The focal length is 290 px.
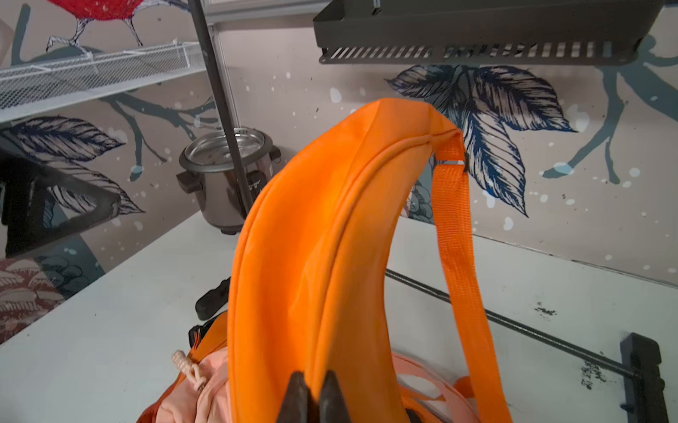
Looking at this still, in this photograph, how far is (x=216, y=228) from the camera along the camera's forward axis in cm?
69.0

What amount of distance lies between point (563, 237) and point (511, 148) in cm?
19.4

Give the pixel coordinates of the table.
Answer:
(81,346)

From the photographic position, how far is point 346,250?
0.337ft

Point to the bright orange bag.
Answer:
[304,257]

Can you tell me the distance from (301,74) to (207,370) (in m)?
0.615

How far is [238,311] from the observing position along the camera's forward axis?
10.0 centimetres

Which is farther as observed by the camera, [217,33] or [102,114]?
[217,33]

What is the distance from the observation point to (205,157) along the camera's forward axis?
0.621 m

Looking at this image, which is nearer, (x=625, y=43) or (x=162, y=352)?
(x=625, y=43)

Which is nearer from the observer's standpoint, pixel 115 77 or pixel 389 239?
pixel 389 239

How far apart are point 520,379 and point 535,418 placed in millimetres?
46

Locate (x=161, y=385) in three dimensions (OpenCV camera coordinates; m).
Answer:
(-0.259, 0.238, 0.391)

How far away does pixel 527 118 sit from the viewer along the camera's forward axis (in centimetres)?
54.4

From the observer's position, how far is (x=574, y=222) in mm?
580

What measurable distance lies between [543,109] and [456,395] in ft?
1.487

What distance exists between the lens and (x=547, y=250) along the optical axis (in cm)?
62.2

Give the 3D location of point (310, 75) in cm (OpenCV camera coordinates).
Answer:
(-7.2, -30.0, 69.3)

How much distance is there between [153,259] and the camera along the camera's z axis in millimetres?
607
